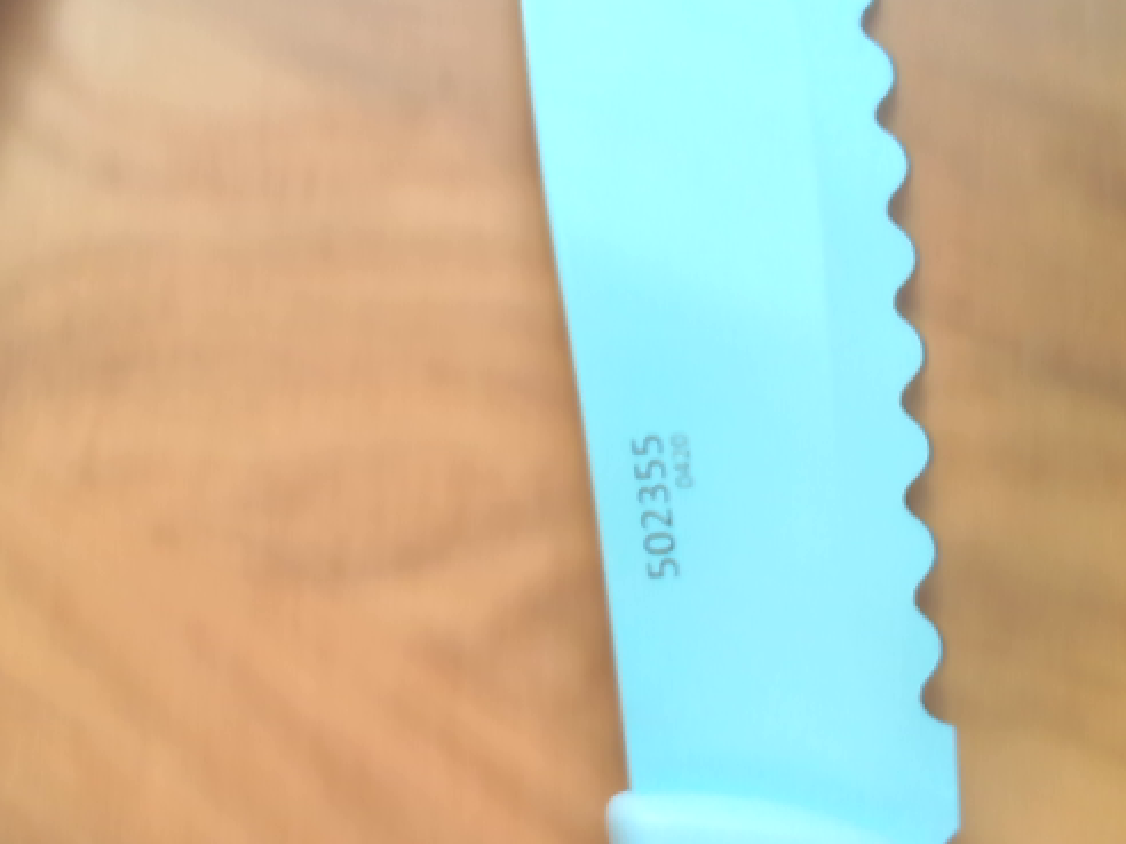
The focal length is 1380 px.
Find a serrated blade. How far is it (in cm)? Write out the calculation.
Location: (728, 316)
Edge pixels: (580, 397), (918, 357)
Span in pixels = √((918 - 580)² + (397 - 357)²) = 340 px
True span ≈ 3.5 cm
Depth = focal length × true span / span in pixels = 1380 × 3.5 / 340 = 14.2 cm
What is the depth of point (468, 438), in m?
0.147
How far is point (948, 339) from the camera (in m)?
0.146
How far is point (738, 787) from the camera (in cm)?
13.9
